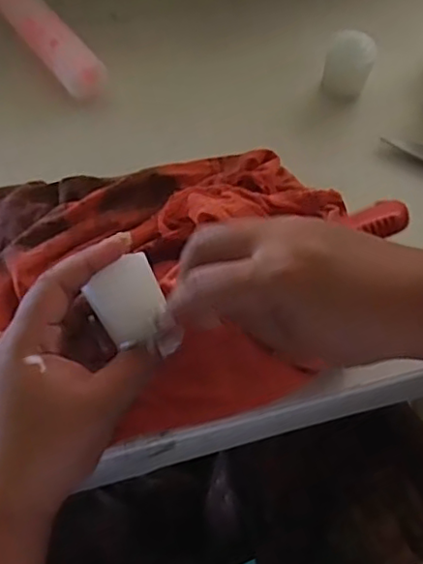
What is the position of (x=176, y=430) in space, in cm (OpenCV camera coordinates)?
(-2.0, 8.5, 35.0)

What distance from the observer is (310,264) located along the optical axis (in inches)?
10.50

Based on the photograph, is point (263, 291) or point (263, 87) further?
point (263, 87)

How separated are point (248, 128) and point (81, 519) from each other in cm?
36.7

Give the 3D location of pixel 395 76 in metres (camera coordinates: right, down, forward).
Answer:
(0.154, -0.172, 0.508)

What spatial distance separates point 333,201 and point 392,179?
0.083m

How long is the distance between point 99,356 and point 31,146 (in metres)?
0.212

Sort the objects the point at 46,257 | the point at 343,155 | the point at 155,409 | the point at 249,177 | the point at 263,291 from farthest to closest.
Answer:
1. the point at 343,155
2. the point at 249,177
3. the point at 46,257
4. the point at 155,409
5. the point at 263,291

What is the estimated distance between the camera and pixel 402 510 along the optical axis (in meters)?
0.451

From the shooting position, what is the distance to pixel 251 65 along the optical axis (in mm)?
523

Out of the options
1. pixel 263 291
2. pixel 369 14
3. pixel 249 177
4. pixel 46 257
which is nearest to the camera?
pixel 263 291

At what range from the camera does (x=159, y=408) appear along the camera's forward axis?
1.124 ft

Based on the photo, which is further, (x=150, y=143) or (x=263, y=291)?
(x=150, y=143)

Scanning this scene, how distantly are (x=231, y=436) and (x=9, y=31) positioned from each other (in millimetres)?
393

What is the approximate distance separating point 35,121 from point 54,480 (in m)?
0.306

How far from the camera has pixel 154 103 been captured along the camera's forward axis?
51.0 centimetres

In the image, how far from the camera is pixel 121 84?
51.1 cm

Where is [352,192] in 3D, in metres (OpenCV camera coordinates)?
(0.107, -0.067, 0.458)

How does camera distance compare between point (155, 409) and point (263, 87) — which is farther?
point (263, 87)

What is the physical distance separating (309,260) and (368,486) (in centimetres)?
26.8

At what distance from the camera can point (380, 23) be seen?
1.774ft

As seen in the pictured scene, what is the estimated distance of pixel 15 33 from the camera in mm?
526

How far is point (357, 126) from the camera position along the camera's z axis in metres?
0.485
